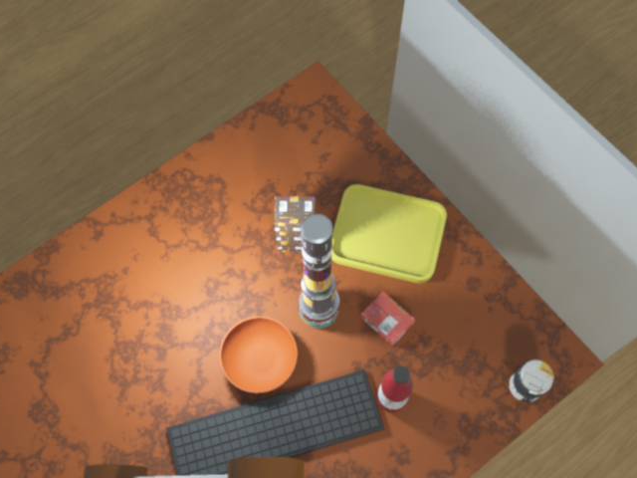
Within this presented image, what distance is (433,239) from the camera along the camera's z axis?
1.780 metres

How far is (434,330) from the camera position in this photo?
1.703 metres

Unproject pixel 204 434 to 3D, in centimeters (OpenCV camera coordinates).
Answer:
(-23.5, 40.4, 160.4)

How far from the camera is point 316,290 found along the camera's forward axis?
1520 millimetres

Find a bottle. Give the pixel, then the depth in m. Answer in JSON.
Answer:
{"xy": [395, 389], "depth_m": 1.483}

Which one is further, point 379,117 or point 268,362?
point 379,117

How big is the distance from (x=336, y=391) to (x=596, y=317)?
0.960 metres

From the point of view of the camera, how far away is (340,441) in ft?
5.255

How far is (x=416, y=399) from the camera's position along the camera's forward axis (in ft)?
5.401

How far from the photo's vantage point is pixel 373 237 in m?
1.783

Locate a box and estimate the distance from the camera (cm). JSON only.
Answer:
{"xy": [292, 220], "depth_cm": 162.7}

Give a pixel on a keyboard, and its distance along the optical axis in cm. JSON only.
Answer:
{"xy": [277, 425], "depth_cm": 161.0}

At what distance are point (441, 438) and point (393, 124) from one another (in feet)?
4.115

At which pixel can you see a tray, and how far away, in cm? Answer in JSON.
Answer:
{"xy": [388, 233], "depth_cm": 178.7}

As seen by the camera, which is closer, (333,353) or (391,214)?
(333,353)

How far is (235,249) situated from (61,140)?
1214 millimetres

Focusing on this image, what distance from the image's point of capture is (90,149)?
267.7 centimetres

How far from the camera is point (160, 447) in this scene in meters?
1.611

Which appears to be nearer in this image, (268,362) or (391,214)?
(268,362)

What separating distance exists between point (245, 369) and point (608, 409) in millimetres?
1223

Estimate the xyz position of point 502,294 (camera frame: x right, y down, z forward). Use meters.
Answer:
(0.402, 0.121, 1.733)
